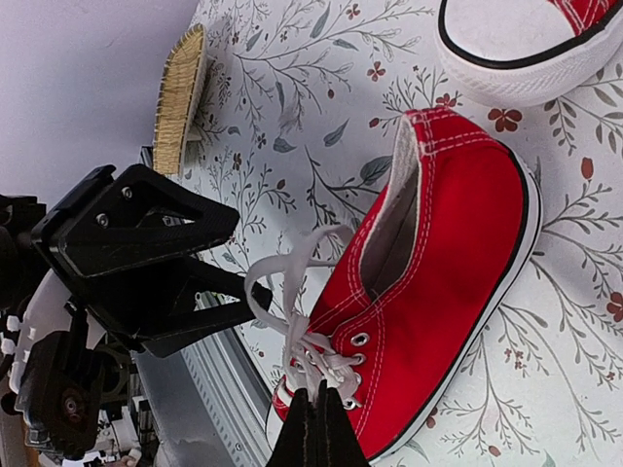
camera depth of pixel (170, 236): 12.5 centimeters
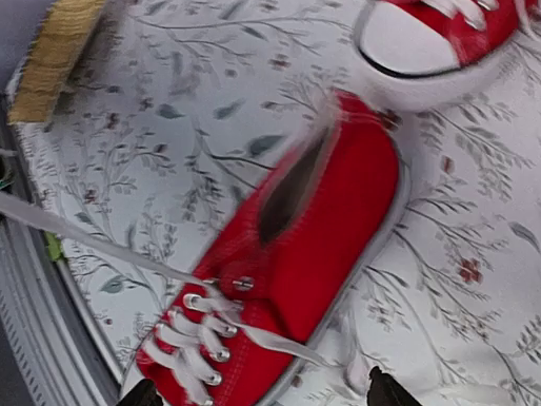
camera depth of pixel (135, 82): 29.8 centimeters
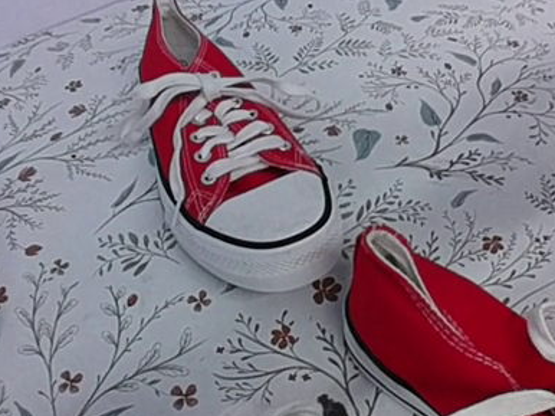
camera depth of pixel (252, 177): 26.3 centimeters
